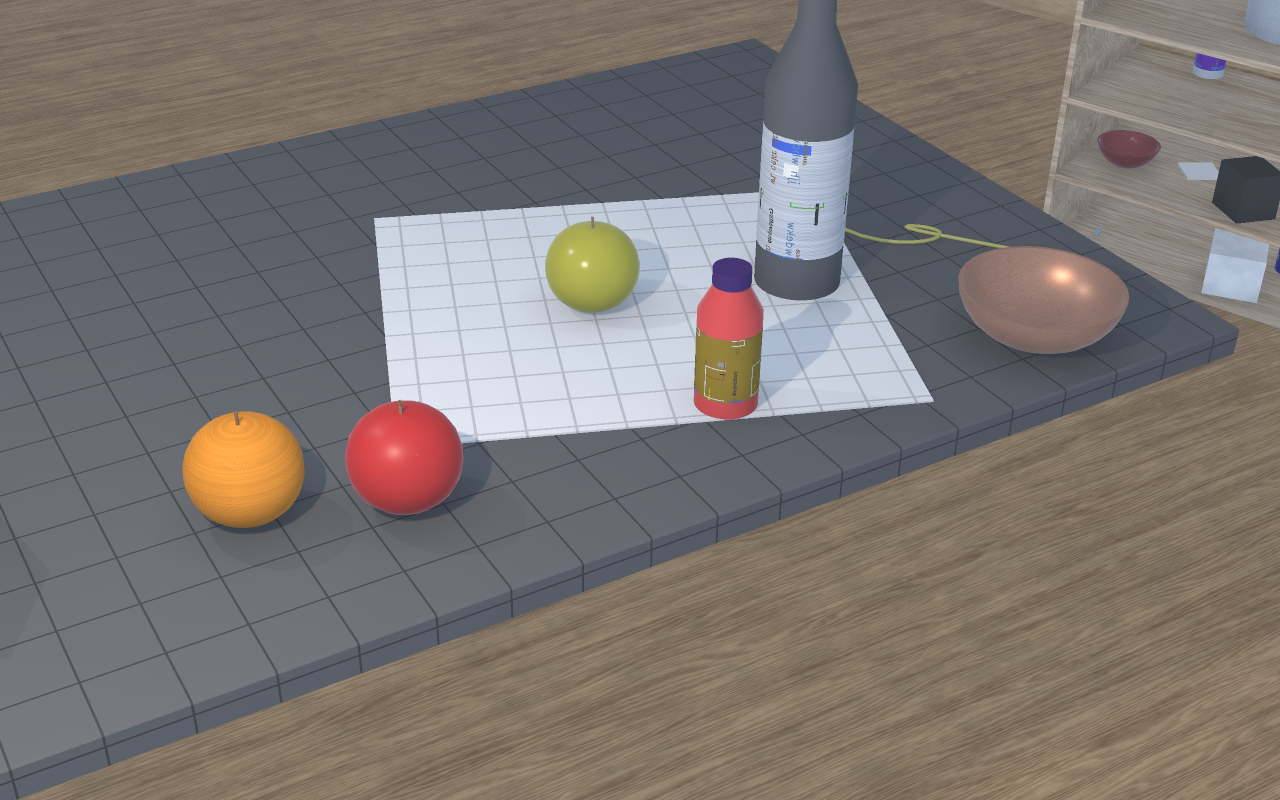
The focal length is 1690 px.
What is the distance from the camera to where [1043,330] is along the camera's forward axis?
1345 mm

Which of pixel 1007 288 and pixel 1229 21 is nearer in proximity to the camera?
pixel 1007 288

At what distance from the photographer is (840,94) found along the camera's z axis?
4.473 feet

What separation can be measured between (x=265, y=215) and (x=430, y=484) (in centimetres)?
51.7

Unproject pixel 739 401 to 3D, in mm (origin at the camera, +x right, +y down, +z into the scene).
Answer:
(77, 1, 1302)

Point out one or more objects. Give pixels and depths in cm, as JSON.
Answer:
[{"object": "bottle", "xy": [728, 343], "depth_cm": 127.1}]

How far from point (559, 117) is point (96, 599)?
2.712 ft

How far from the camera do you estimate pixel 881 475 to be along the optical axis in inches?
50.64

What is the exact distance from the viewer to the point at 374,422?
117.3 centimetres

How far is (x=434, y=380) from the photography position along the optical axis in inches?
53.12

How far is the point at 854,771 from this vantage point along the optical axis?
6.478ft

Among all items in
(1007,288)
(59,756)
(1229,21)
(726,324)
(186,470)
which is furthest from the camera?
(1229,21)

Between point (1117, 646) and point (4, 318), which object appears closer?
point (4, 318)

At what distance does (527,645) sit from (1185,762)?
2.659 ft

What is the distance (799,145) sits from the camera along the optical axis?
1.382m

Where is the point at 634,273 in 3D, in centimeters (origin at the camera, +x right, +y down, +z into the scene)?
(-0.5, -10.6, 141.4)

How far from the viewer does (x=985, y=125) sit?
3.480 m

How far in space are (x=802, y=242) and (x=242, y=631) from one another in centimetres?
58.9
